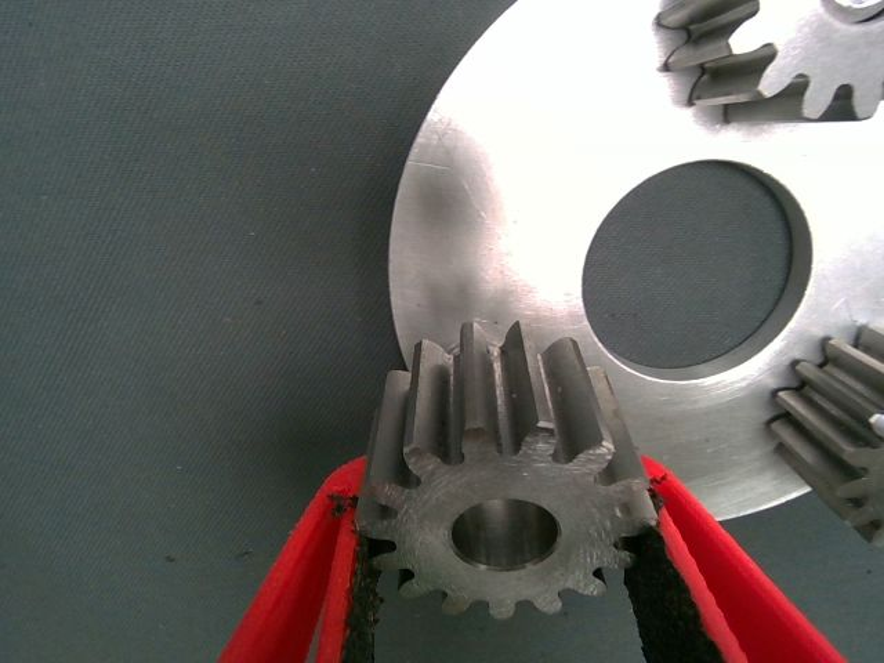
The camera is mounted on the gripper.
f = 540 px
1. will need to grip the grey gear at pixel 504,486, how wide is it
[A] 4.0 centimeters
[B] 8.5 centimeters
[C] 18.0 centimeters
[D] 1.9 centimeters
A
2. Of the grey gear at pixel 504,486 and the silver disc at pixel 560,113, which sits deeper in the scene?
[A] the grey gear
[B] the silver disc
B
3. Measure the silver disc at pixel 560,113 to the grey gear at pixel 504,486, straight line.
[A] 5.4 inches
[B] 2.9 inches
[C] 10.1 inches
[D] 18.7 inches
B
